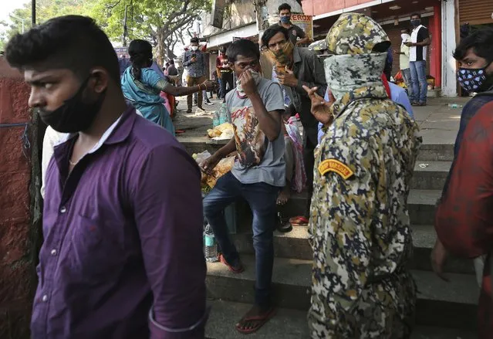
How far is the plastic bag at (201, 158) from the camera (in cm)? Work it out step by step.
Opposite edges: (195, 160), (207, 150)
Actual span ~ 15.1 cm
Apparent span = sqrt((207 - 195)**2 + (160 - 150)**2) = 16 px
Focal length ~ 400 px
Depth = focal length * actual span / apparent span = 400 * 15.1 / 16 = 377.5 cm
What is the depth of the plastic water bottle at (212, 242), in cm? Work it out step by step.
Opposite edges: (207, 222), (213, 262)
Actual span ~ 36.4 cm
Apparent span = sqrt((213 - 207)**2 + (262 - 222)**2) = 40 px
Depth = focal length * actual span / apparent span = 400 * 36.4 / 40 = 364.0 cm
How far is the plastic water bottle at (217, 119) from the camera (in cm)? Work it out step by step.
Opposite edges: (217, 110), (217, 125)
Actual span ~ 20.5 cm
Apparent span = 125 - 110 = 15 px
Depth = focal length * actual span / apparent span = 400 * 20.5 / 15 = 546.7 cm
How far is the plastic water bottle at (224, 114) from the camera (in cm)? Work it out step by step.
Opposite edges: (224, 102), (224, 122)
Actual span ~ 25.6 cm
Apparent span = 122 - 102 = 20 px
Depth = focal length * actual span / apparent span = 400 * 25.6 / 20 = 512.0 cm
